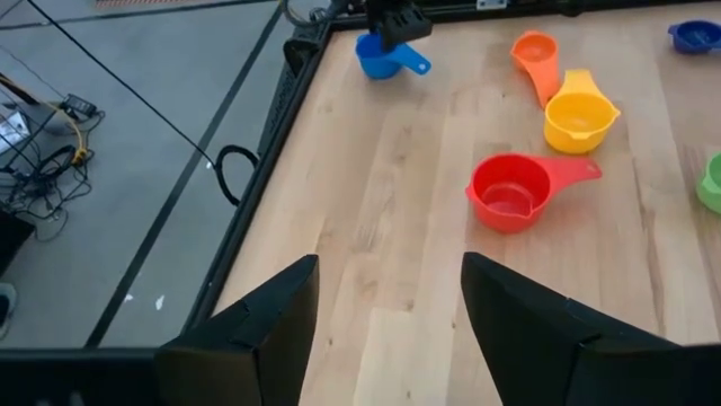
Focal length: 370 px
Which side edge of the image is the green cup @ [704, 192] not nearer to than the red cup @ [519, 179], left or right?
A) left
B) right
=> A
Is it untrue that the red cup @ [519, 179] is not right of the green cup @ [704, 192]?
A) yes
B) no
=> B
